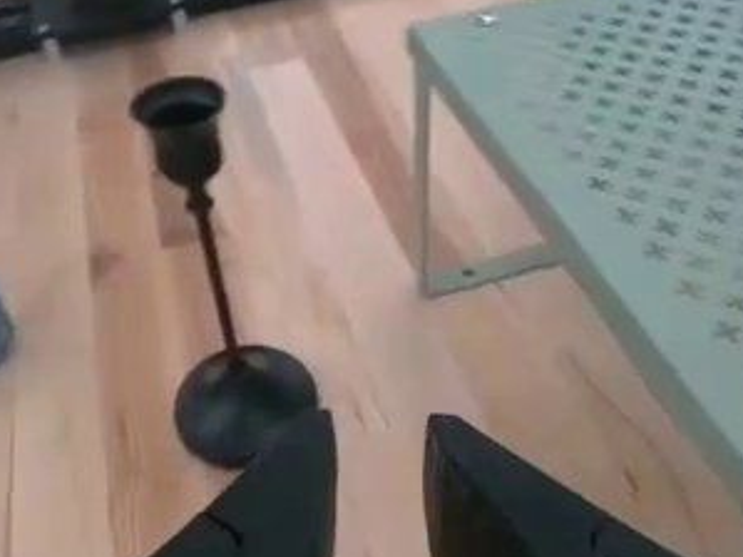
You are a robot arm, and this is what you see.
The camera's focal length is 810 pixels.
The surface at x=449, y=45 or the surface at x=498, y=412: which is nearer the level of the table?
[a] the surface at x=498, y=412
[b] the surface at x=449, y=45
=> [a]
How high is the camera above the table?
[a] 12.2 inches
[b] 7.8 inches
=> [a]
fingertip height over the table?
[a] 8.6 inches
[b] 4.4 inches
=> [a]
